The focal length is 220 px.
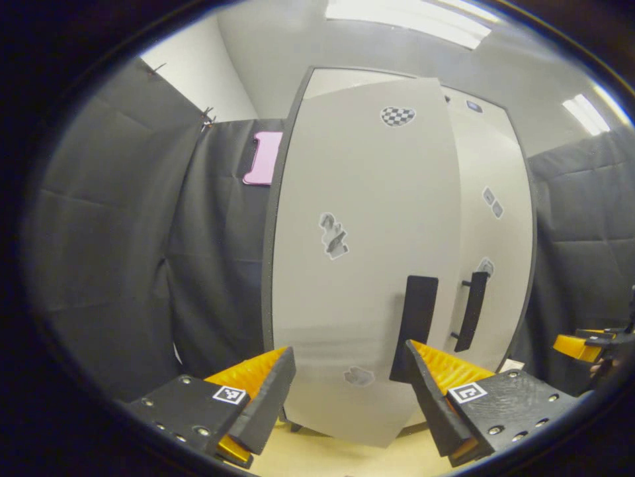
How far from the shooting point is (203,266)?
2.800 ft

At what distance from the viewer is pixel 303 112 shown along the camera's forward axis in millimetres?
324

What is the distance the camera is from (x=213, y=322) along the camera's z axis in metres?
0.825

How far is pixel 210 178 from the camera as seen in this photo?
2.964 ft

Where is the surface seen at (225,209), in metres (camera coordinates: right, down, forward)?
(-0.423, -0.151, 0.891)

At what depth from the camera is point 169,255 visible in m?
0.817

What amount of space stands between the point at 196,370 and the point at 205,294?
1.651 ft

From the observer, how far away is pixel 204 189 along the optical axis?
0.892 metres

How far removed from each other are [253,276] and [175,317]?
0.481 m

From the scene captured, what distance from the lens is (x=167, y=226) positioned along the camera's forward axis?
808 mm

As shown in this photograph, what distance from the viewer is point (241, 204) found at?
89.4cm

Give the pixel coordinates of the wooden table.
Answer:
(329, 457)

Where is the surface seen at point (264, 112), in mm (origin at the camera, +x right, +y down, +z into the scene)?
(-794, -1972, 2388)

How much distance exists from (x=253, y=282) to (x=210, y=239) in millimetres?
294

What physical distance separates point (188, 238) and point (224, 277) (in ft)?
0.904
